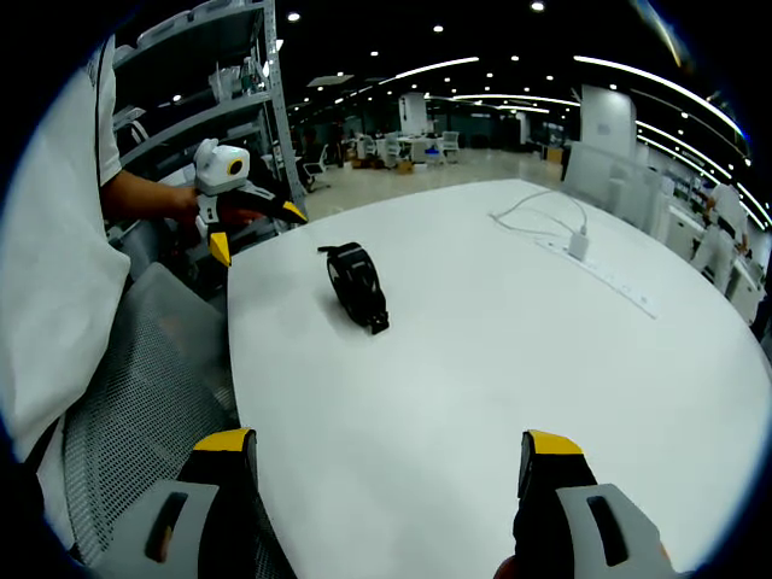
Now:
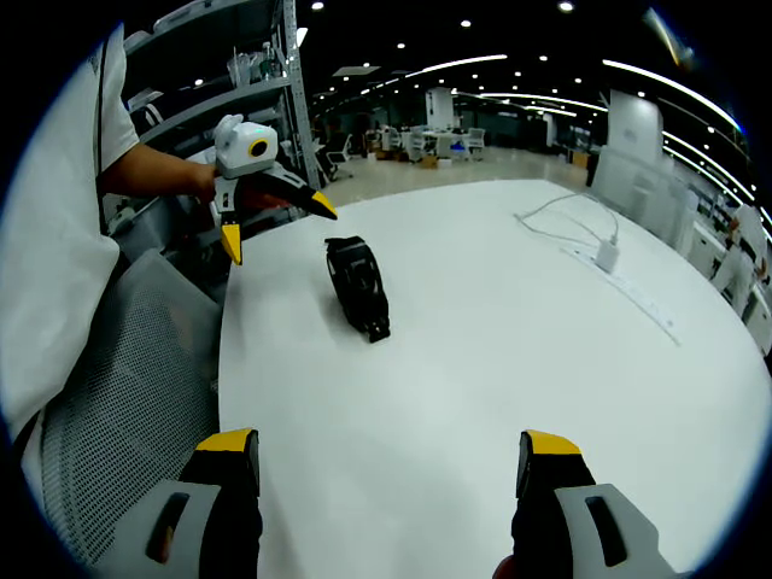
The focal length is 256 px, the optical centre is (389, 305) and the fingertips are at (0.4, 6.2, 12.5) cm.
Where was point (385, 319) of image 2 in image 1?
[383, 313]
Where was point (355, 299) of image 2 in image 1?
[356, 297]
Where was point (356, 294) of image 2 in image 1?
[357, 292]
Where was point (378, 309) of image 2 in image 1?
[376, 305]
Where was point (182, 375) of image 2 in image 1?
[195, 380]
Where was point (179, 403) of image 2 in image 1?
[193, 407]
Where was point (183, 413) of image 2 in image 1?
[198, 416]
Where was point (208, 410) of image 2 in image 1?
[221, 413]
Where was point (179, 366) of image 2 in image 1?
[191, 371]
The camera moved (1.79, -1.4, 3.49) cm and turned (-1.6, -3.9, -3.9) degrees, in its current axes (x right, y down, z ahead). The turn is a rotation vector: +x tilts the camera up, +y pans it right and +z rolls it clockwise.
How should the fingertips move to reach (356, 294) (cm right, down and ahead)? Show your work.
Same point in image 1: (357, 292)
Lens distortion: small
Without the rotation = (357, 292) rotated by (1.6, 3.9, 3.9) degrees = (376, 283)
Disparity in x = 376 - 356 = 20 px
Pixels from centre = 376 - 389 = -13 px
Depth = (focal length · move right - pixels from centre · move ahead) / disparity = (256 · 1.79 - (-13) · 3.49) / 20 = (458.24 - (-45.37)) / 20 = 503.61 / 20 = 25.2 cm
Right of the camera = (x - centre x) · depth / focal length = (356 - 389) · 25.2 / 256 = -3.2 cm
Down from the camera = (y - centre y) · depth / focal length = (294 - 305) · 25.2 / 256 = -1.1 cm
From the fingertips = (right, down, depth) - fingertips = (-3.2, -1.1, 25.2) - (0.4, 6.2, 12.5) = (-3.6, -7.3, 12.7) cm
If I closed now, would that point be between the fingertips? no
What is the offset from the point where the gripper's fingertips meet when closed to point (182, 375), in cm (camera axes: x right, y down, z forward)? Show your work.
Same point in image 1: (195, 380)
Lens distortion: too large to triangulate
Depth ≈ 21.5 cm
Right of the camera ≈ -23.8 cm
Down from the camera ≈ 8.0 cm
From the fingertips = (right, down, depth) - fingertips = (-23.8, 8.0, 21.5) - (0.4, 6.2, 12.5) = (-24.2, 1.8, 9.0) cm
If I closed now, would that point be between the fingertips? no
